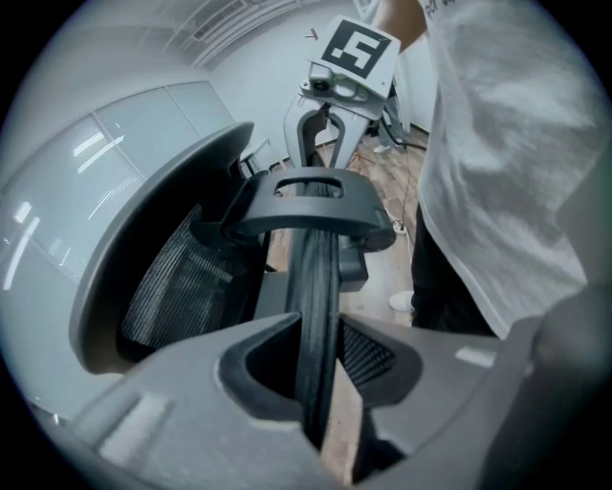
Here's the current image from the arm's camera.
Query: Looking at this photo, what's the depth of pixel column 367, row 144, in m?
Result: 2.312 meters
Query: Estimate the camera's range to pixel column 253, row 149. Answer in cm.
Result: 208.0 centimeters
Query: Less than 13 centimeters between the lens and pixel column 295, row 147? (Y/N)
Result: N
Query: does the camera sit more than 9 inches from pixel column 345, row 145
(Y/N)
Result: N
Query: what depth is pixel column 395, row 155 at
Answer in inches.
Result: 71.1 inches
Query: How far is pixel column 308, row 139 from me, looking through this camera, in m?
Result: 0.177 meters
